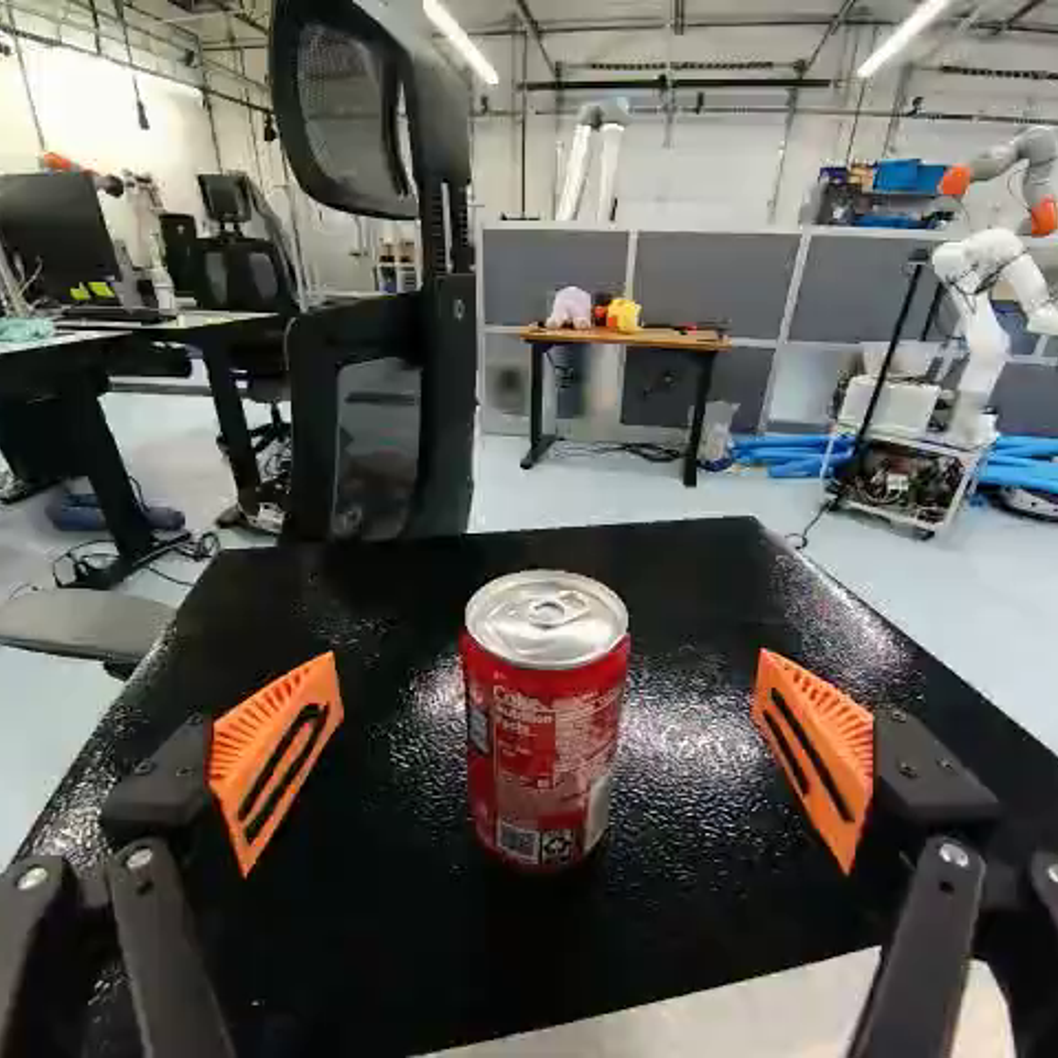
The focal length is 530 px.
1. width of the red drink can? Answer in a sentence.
Width-wise, the red drink can comes in at 0.050 m.
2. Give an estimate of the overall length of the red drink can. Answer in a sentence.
Taking its longest dimension, the red drink can measures about 0.110 m.
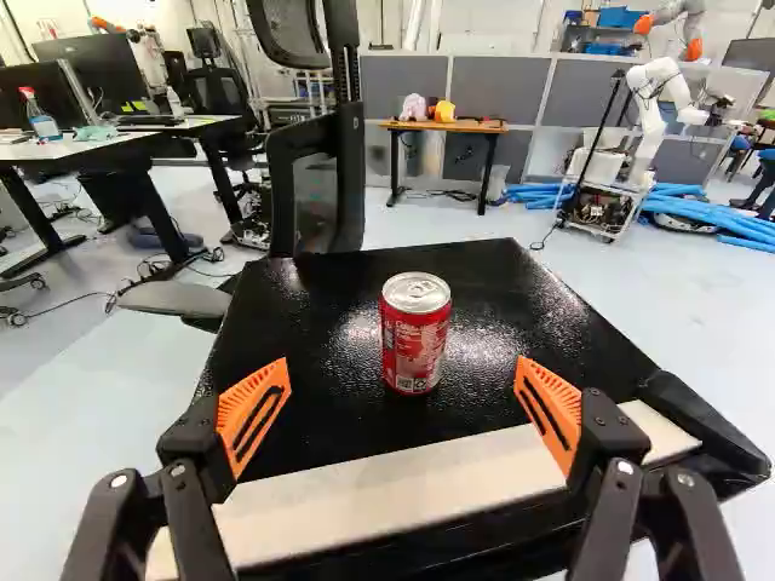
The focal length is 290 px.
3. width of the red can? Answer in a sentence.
Width-wise, the red can comes in at 0.053 m.
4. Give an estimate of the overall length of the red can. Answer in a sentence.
Taking its longest dimension, the red can measures about 0.109 m.
